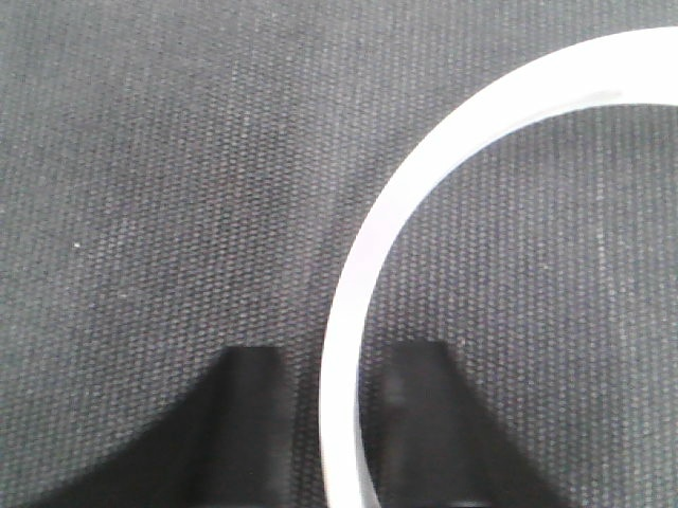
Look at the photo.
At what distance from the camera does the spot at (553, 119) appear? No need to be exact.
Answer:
Its depth is about 14 centimeters.
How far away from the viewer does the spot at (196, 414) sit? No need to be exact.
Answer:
About 8 centimeters from the camera.
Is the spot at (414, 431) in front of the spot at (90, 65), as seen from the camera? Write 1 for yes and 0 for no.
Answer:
1
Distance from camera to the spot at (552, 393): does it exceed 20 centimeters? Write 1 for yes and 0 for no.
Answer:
0
